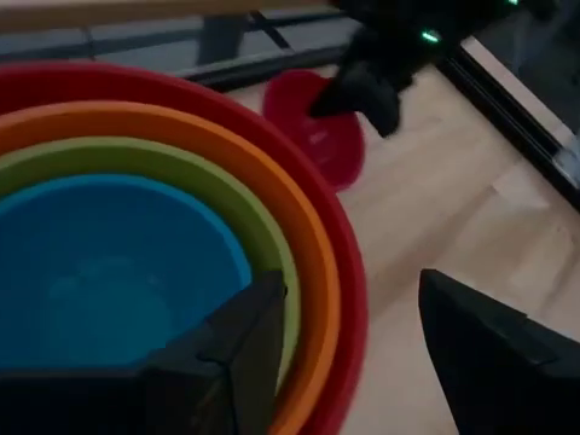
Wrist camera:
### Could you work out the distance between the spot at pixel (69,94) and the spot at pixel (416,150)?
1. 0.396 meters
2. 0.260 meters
1

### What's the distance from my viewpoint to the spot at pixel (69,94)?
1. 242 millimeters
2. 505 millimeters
1

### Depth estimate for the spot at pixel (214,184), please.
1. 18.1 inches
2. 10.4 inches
2

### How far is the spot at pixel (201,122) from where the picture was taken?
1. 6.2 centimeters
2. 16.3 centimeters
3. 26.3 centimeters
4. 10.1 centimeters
3

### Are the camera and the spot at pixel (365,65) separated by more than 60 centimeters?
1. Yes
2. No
2

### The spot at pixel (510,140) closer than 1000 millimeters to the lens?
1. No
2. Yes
2

